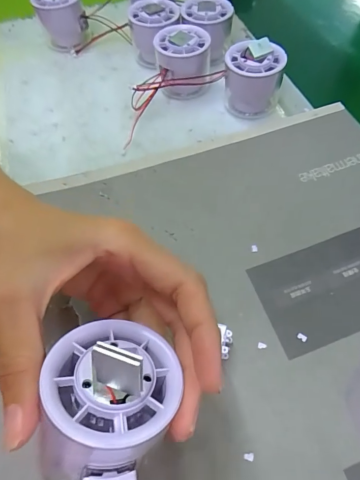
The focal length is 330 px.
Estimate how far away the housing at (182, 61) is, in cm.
35.9
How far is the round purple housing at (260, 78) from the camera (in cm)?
33.5
